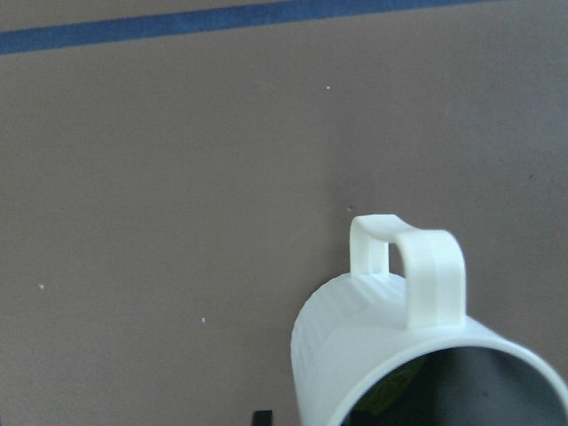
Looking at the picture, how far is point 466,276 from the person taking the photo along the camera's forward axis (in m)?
0.227

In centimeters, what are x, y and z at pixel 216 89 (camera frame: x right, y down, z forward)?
(-3.5, -6.5, 21.1)

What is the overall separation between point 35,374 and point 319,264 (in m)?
0.159

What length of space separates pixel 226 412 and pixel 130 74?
18.4 cm

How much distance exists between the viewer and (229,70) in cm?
21.1

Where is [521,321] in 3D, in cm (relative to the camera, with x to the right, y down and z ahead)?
(13.4, 6.0, 23.3)

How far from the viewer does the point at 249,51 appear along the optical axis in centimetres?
21.1

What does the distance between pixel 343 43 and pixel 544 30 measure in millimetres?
113

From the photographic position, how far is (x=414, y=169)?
0.223 m

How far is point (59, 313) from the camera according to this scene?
0.694ft

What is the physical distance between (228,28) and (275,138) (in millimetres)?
60

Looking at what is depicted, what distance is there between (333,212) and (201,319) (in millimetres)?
90

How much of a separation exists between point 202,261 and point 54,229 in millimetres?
76

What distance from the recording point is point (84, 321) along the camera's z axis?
0.212m

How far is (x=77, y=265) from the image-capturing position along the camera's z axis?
0.692 ft

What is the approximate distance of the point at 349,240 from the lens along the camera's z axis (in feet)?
0.726

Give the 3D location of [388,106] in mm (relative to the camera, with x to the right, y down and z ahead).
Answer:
(55, -58, 220)

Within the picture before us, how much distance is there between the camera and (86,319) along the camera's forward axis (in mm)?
212
